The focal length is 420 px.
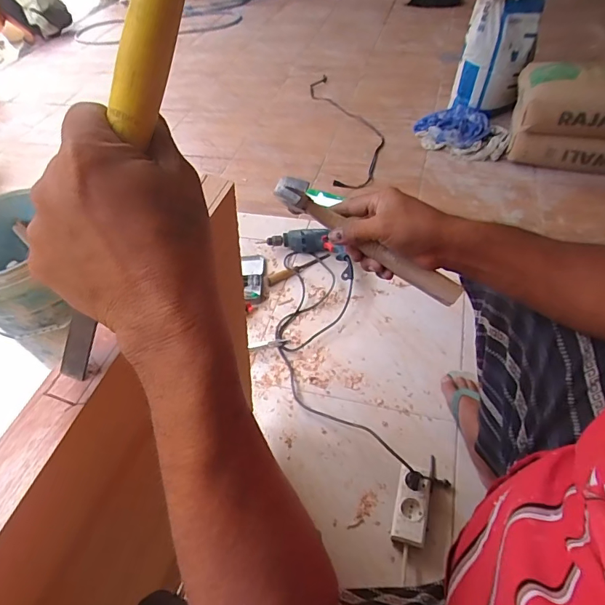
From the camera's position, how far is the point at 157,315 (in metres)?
0.218

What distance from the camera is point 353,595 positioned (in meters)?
0.408

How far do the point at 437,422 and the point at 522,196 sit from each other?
0.997 m

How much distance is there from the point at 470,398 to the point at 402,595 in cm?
54.7

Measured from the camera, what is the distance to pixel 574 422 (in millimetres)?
487

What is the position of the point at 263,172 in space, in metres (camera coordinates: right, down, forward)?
(-0.159, -0.531, 1.734)

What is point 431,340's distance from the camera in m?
1.071

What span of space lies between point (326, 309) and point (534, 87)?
1.147 metres

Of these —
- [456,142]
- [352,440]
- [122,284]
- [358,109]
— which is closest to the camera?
[122,284]

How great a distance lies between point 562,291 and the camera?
1.465ft

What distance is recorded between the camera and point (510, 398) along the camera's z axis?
0.536m

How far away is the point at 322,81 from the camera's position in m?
2.205

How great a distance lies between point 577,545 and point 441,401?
0.721 meters

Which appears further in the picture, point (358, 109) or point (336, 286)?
point (358, 109)

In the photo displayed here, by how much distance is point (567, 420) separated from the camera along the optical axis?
1.603ft

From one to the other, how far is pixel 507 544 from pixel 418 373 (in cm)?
71.1

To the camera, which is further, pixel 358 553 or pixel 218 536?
pixel 358 553

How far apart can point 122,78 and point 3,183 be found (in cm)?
217.3

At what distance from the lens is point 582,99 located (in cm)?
135.1

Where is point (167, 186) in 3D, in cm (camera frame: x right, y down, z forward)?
(-6.8, -5.9, 21.4)

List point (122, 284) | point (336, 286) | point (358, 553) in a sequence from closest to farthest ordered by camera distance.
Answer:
point (122, 284) < point (358, 553) < point (336, 286)

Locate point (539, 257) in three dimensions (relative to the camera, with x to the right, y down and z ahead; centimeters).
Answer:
(24.9, -4.7, 44.5)
